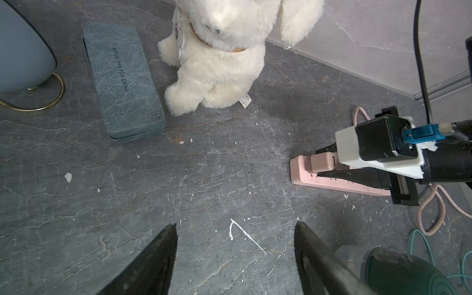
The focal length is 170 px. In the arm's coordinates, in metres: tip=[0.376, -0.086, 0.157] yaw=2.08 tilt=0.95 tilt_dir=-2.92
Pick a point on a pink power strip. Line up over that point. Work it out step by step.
Pink power strip: pixel (302, 176)
Spot straight below the gripper: (196, 227)
Offset right in the picture ≈ 0.161 m
Offset up in the picture ≈ 0.068 m
Picture right, in the arm's axes = (cos(yaw), sin(yaw)) = (cos(2.08), sin(2.08)) = (-0.487, 0.873)
Picture up, in the arm's axes = (-sin(yaw), cos(yaw)) = (-0.873, -0.487)
Move = offset right · picture right + offset up · picture up = 0.161 · (-0.487, 0.873) + 0.068 · (-0.873, -0.487) = (-0.138, 0.107) m
Goal = tip + move = (0.376, -0.086) + (-0.138, 0.107) = (0.238, 0.021) m
Distance to move = √((-0.138)² + 0.107²) = 0.175 m
Lined up already (within 0.02 m)? 0.175 ≥ 0.02, so no
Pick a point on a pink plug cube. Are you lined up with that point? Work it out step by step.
Pink plug cube: pixel (323, 162)
Spot straight below the gripper: (196, 227)
Offset right in the picture ≈ 0.172 m
Offset up in the picture ≈ 0.081 m
Picture right, in the arm's axes = (cos(yaw), sin(yaw)) = (cos(2.08), sin(2.08)) = (-0.487, 0.873)
Picture up, in the arm's axes = (-sin(yaw), cos(yaw)) = (-0.873, -0.487)
Move = offset right · picture right + offset up · picture up = 0.172 · (-0.487, 0.873) + 0.081 · (-0.873, -0.487) = (-0.154, 0.111) m
Goal = tip + move = (0.376, -0.086) + (-0.154, 0.111) = (0.222, 0.025) m
Distance to move = √((-0.154)² + 0.111²) = 0.190 m
Lined up (within 0.02 m)? 0.190 ≥ 0.02, so no
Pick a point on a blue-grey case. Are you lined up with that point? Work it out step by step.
Blue-grey case: pixel (122, 81)
Spot straight below the gripper: (196, 227)
Offset right in the picture ≈ -0.115 m
Offset up in the picture ≈ 0.161 m
Picture right, in the arm's axes = (cos(yaw), sin(yaw)) = (cos(2.08), sin(2.08)) = (-0.487, 0.873)
Picture up, in the arm's axes = (-sin(yaw), cos(yaw)) = (-0.873, -0.487)
Move = offset right · picture right + offset up · picture up = -0.115 · (-0.487, 0.873) + 0.161 · (-0.873, -0.487) = (-0.085, -0.179) m
Goal = tip + move = (0.376, -0.086) + (-0.085, -0.179) = (0.291, -0.265) m
Distance to move = √((-0.085)² + (-0.179)²) = 0.198 m
Lined up (within 0.02 m)? 0.198 ≥ 0.02, so no
